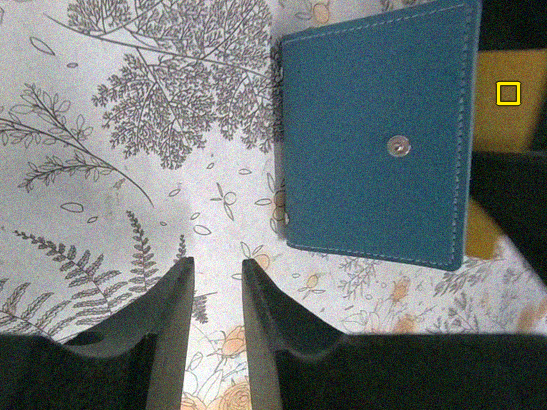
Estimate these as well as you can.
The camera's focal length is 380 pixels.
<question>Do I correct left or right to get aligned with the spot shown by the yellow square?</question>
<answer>right</answer>
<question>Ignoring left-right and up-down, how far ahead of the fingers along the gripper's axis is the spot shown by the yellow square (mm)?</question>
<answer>about 44 mm</answer>
